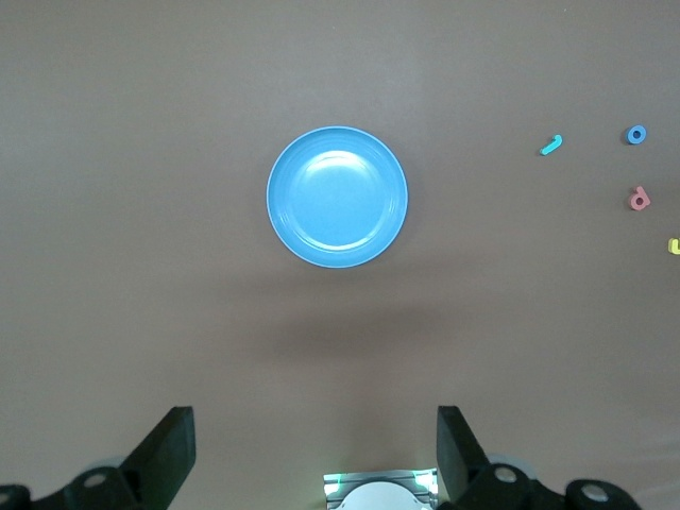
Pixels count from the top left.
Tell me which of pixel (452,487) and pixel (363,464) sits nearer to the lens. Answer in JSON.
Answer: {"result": "pixel (452,487)"}
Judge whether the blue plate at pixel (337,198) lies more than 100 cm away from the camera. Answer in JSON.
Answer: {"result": false}
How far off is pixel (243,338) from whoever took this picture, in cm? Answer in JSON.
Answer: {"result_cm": 64.8}
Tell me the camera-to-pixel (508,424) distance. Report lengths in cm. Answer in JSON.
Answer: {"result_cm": 68.1}
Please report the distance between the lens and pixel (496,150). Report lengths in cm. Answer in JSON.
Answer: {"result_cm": 58.6}
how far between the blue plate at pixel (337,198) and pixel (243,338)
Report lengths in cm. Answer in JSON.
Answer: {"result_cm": 26.5}
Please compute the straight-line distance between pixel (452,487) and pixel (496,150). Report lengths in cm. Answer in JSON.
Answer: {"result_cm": 54.4}
